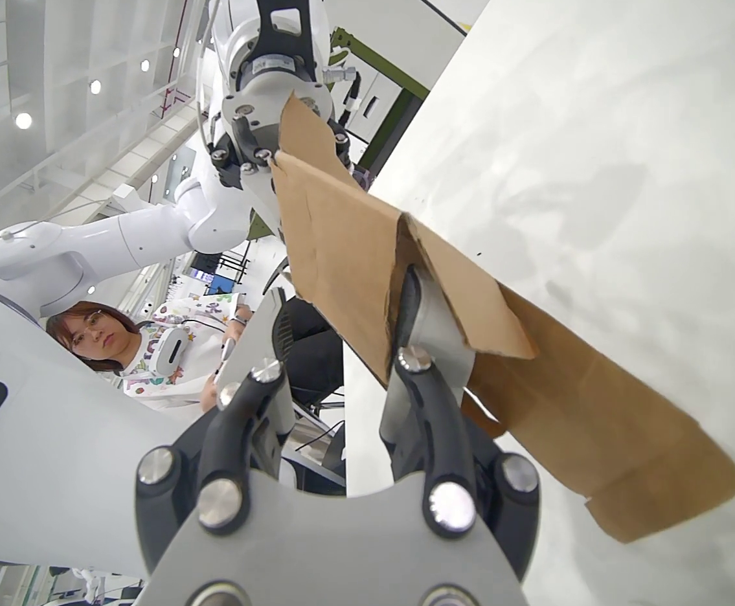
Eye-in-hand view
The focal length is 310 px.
Say the depth of the spot at [464, 450]. Use cm.
About 7.1 centimetres
From the camera, how far is the spot at [352, 457]? Use cm.
About 41.1 centimetres
From the camera, how far is the spot at [664, 248]? Use cm.
About 17.5 centimetres
Work out whether the spot at [591, 259] or the spot at [90, 24] is the more distant one.
The spot at [90, 24]
